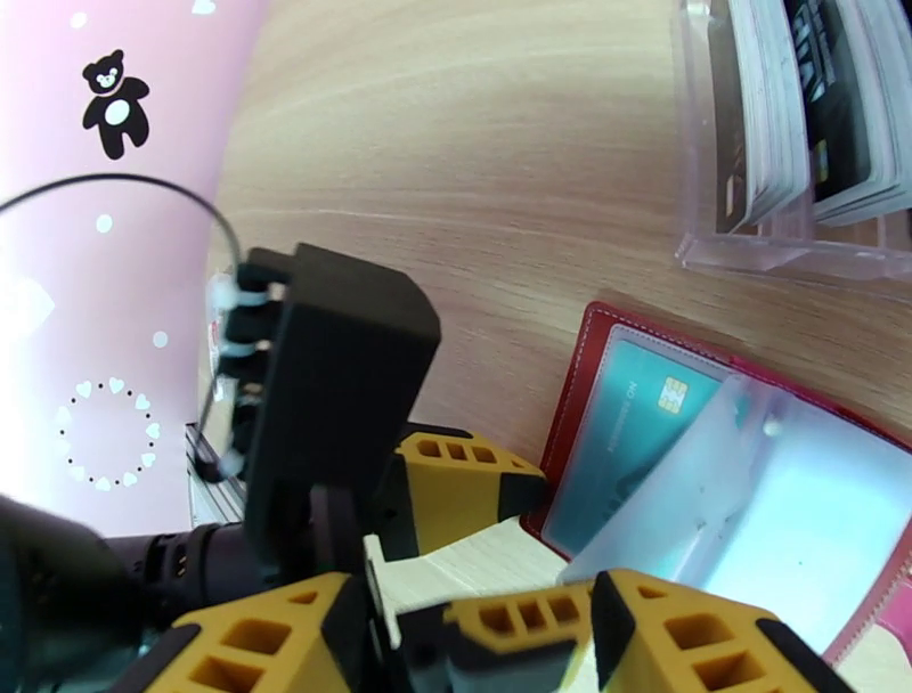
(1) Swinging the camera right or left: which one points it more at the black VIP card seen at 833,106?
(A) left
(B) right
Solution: (B) right
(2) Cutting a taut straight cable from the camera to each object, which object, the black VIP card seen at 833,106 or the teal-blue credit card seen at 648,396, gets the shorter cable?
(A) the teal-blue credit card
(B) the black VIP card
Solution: (B) the black VIP card
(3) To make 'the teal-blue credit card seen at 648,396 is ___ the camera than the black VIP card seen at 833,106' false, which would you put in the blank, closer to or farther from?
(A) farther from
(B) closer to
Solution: (B) closer to
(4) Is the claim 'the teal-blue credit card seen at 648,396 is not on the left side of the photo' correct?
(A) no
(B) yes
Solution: (B) yes
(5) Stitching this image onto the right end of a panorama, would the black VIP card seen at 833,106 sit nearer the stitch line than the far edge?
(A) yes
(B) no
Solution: (B) no
